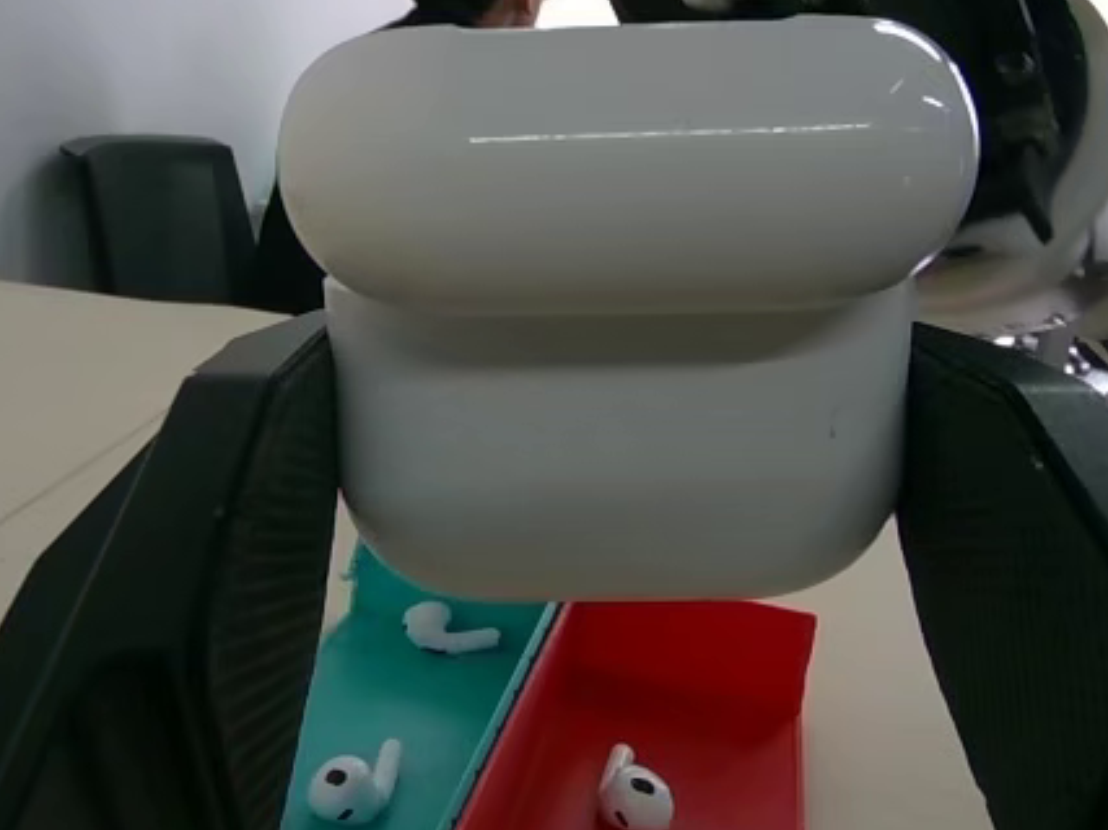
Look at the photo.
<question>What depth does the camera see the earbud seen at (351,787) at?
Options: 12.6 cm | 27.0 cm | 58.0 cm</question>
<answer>27.0 cm</answer>
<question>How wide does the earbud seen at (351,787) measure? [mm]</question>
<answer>22 mm</answer>
